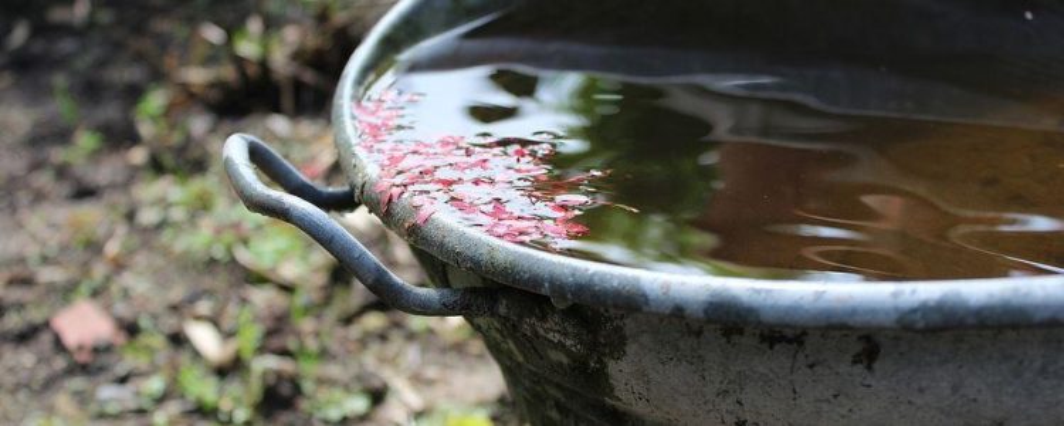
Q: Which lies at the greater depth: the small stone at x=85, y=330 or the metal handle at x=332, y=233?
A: the small stone
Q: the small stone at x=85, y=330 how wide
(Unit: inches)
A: about 1.8 inches
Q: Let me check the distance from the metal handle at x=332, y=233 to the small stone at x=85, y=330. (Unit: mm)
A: about 423 millimeters
